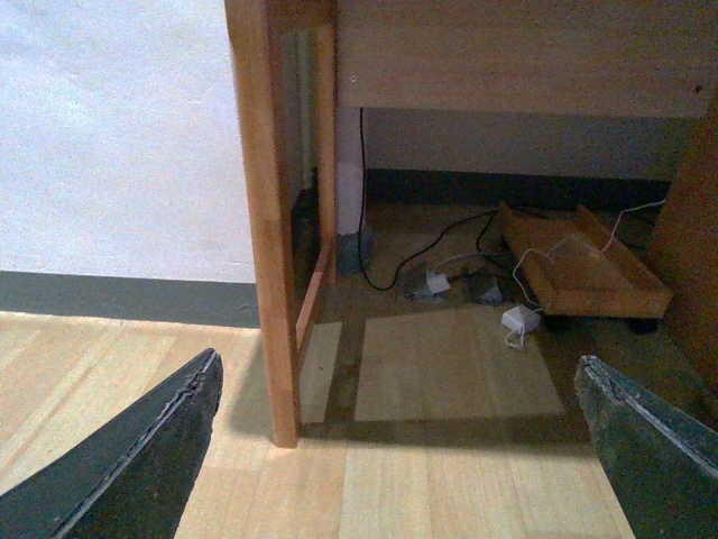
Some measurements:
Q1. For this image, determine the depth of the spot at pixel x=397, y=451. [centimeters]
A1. 68.0 cm.

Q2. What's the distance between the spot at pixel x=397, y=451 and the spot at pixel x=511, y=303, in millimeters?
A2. Around 484 mm.

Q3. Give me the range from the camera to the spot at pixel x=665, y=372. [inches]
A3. It's 33.8 in away.

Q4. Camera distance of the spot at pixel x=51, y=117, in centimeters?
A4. Roughly 71.7 cm.

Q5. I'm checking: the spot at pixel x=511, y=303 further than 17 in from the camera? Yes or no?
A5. yes

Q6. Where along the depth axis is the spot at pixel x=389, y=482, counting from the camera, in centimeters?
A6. It's 63.7 cm away.

